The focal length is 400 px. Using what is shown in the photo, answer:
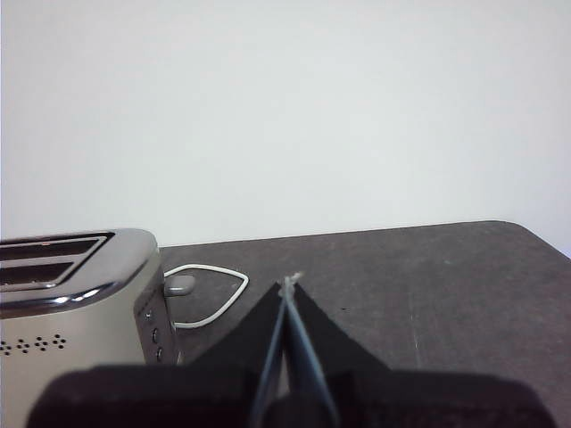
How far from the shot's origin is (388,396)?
0.180 ft

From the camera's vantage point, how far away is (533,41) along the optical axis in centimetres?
69.3

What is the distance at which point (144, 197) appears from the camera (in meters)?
0.812

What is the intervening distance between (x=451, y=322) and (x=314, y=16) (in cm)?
53.5

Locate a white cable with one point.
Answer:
[228, 304]

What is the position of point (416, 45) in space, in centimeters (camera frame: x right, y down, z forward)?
(21.5, -29.2, 70.2)

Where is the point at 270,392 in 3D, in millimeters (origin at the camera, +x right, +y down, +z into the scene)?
(-5, 44, 98)

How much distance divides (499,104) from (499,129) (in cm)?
4.5

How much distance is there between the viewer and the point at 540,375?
1.396 ft

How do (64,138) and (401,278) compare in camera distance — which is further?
(64,138)

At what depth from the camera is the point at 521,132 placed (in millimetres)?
747

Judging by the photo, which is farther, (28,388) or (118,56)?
(118,56)

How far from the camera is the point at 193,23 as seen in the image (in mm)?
702

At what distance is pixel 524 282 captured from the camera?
0.598m

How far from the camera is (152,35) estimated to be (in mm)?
710

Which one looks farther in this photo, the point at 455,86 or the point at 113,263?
the point at 455,86

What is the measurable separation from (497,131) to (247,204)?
0.493 m

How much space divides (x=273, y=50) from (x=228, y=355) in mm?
704
